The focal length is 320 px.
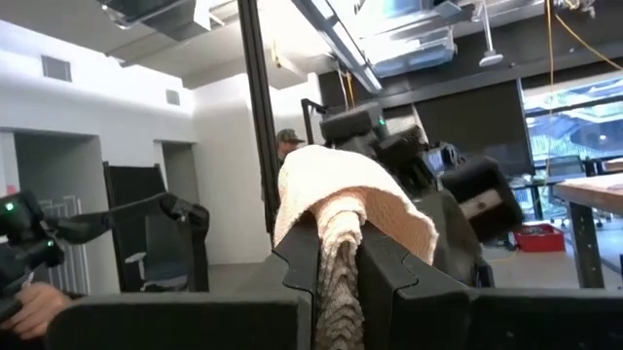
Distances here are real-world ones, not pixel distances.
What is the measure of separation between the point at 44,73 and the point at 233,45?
6.950 ft

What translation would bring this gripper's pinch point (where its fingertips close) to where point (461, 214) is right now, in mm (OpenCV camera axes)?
(96, 11, 111)

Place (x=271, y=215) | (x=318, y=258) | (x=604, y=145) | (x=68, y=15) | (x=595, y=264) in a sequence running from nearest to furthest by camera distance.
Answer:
(x=318, y=258), (x=271, y=215), (x=595, y=264), (x=68, y=15), (x=604, y=145)

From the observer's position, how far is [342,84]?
5.092m

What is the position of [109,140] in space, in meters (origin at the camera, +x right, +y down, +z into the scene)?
(-2.535, -0.396, 3.971)

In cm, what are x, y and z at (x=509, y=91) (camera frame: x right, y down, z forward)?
(275.4, -110.2, 431.7)

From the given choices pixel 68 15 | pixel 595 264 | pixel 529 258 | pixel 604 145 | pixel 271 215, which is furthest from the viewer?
pixel 604 145

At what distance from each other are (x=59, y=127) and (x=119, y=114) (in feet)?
2.459

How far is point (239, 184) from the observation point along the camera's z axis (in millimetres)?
5027

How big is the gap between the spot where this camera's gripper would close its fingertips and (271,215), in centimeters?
60.7

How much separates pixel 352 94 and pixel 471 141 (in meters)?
1.909

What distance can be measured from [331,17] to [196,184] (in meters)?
3.795

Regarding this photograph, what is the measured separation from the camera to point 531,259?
338.1 cm

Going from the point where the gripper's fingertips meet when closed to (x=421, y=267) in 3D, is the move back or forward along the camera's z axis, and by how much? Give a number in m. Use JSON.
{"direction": "back", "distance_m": 0.041}

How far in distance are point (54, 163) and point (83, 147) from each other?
391mm

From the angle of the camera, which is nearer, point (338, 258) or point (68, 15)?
point (338, 258)

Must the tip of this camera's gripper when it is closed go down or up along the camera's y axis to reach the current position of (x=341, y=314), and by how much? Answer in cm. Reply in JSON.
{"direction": "down", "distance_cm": 1.9}

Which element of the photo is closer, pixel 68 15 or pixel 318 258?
pixel 318 258

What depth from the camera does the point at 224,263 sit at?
16.961 ft

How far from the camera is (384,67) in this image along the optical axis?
4.542 m

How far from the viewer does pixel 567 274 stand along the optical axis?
2822 millimetres

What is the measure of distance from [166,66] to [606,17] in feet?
18.616

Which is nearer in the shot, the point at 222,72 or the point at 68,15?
the point at 68,15

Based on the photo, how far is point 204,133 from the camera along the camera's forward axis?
5.251 metres

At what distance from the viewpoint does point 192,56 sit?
4.358m

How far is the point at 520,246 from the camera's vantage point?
3.731 m

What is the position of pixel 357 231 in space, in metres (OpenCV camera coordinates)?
(0.013, 0.016, 0.084)
